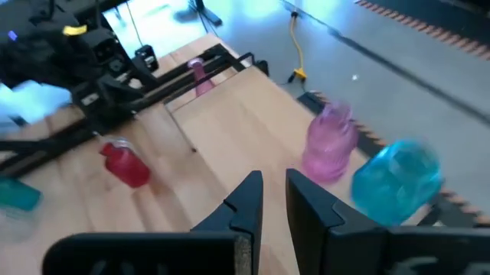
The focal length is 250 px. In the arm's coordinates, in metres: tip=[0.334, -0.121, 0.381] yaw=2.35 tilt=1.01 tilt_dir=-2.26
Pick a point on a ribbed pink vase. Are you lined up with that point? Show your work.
Ribbed pink vase: at (332, 131)
Where the gripper would land if it went straight down: below the image
Gap right in the image: about 0.062 m
Gap up in the image: about 0.127 m
Image right, in the arm's axes = (cos(yaw), sin(yaw)) = (cos(2.35), sin(2.35)) = (-0.703, 0.711)
Image up, in the arm's axes = (-sin(yaw), cos(yaw)) = (-0.711, -0.703)
Move = gap right * image right + gap up * image up = 0.062 * (-0.703, 0.711) + 0.127 * (-0.711, -0.703) = (-0.134, -0.045) m
Target = tip + move = (0.334, -0.121) + (-0.134, -0.045) = (0.200, -0.166) m
Distance to move = sqrt((-0.134)^2 + (-0.045)^2) = 0.141 m
Lined up (within 0.02 m)? 0.141 >= 0.02, so no
